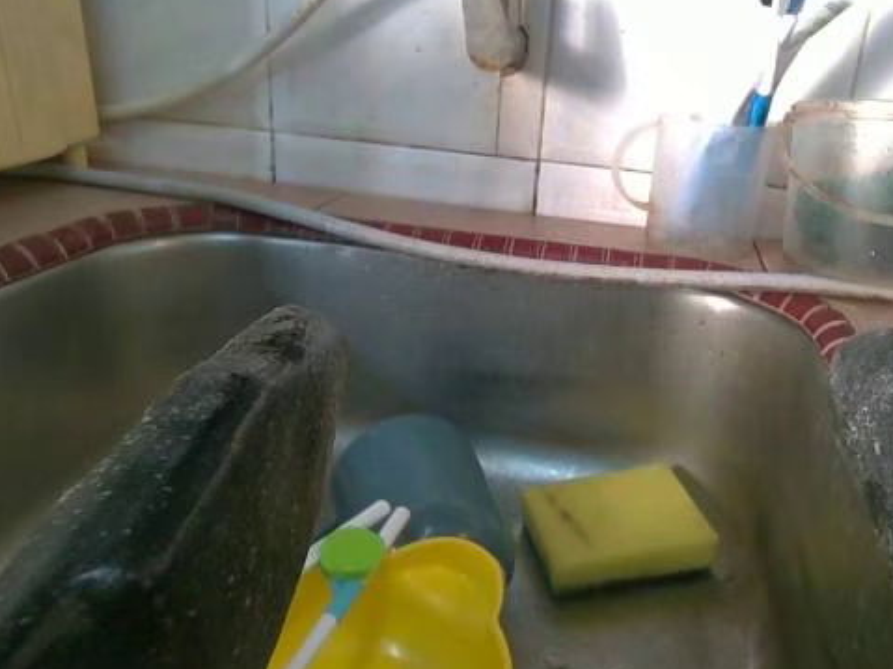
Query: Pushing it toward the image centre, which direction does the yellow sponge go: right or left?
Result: left
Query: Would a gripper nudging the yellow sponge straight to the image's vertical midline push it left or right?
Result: left
